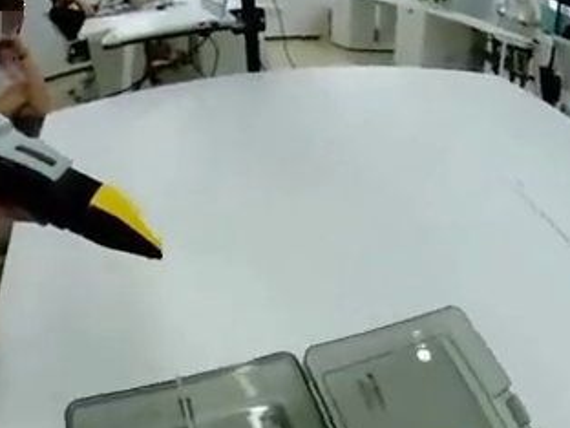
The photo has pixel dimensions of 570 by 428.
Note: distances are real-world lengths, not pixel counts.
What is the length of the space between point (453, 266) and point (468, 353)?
0.378 ft

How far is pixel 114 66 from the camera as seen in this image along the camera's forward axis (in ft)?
7.258

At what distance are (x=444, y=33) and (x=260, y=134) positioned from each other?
3530 millimetres

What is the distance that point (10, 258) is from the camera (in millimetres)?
288

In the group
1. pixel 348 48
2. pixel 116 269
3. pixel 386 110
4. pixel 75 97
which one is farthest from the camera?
pixel 348 48

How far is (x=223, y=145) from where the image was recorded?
18.27 inches

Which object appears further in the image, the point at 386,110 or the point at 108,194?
the point at 386,110

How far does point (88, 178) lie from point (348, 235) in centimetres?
21.6

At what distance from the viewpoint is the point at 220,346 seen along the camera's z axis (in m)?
0.231

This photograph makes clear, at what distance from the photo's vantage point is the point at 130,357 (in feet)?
0.716

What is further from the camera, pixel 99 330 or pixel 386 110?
pixel 386 110

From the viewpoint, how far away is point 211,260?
297 mm

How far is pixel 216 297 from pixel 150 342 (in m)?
0.058

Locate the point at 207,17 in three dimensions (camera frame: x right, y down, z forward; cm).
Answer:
(-13.9, -42.6, 74.5)

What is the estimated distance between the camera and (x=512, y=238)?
347mm

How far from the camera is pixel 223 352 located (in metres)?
0.229

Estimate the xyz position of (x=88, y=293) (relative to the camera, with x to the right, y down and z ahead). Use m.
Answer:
(-0.148, 0.058, 0.261)

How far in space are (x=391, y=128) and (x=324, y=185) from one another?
20.5cm

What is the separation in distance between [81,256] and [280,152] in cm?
25.2

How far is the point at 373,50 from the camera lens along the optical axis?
4.427 metres

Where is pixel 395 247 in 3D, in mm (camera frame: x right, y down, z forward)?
(95, 26, 321)

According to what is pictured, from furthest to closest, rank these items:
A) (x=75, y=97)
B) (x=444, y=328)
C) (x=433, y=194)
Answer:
(x=75, y=97) → (x=433, y=194) → (x=444, y=328)

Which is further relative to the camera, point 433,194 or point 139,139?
point 139,139
